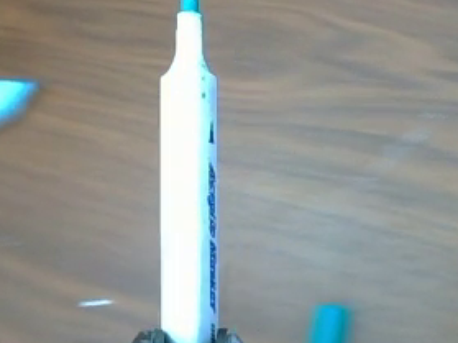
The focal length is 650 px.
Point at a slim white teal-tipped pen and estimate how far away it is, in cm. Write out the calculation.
Location: (189, 86)
Edge pixels: (161, 260), (215, 260)
Size in pixels = 215 − 161 = 54 px
Real size ≈ 1.2 cm
Depth = focal length × real size ÷ size in pixels = 650 × 1.2 ÷ 54 = 14.4 cm
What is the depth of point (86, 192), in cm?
34.6
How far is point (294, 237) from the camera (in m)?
0.285
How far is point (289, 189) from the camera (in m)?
0.290
